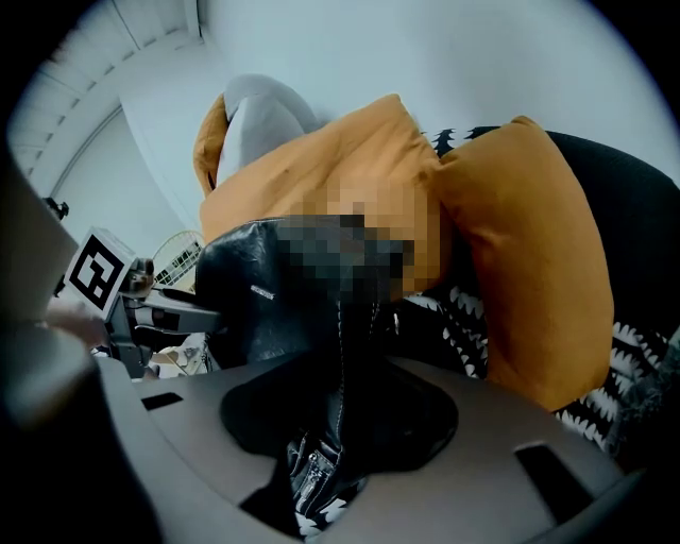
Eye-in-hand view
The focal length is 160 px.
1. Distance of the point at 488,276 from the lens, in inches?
5.4 in
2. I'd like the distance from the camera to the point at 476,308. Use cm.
21.2 cm
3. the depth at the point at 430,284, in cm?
25.4 cm
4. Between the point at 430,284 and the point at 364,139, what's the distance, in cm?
25.9 cm
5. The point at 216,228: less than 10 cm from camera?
No
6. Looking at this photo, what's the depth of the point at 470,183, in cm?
12.9 cm
